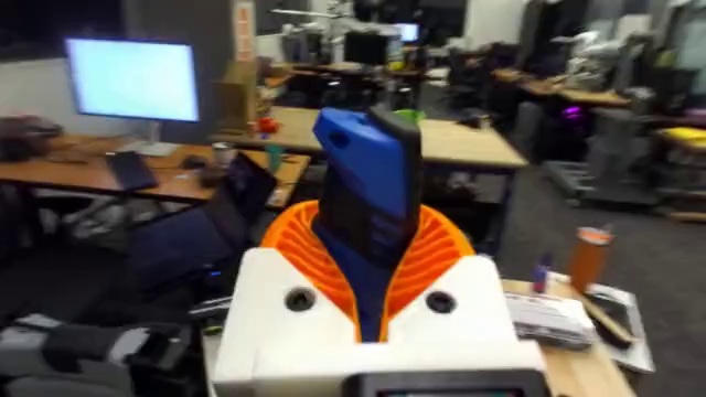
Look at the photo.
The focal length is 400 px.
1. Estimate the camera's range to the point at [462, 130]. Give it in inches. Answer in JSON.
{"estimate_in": 112.6}
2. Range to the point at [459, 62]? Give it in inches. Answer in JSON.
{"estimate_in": 270.5}
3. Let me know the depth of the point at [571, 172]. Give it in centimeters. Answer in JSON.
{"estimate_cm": 388.7}
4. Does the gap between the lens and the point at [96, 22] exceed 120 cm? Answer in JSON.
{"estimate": true}
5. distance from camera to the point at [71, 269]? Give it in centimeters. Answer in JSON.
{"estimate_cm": 166.0}
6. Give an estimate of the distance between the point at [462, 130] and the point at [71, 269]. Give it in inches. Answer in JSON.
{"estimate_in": 94.1}
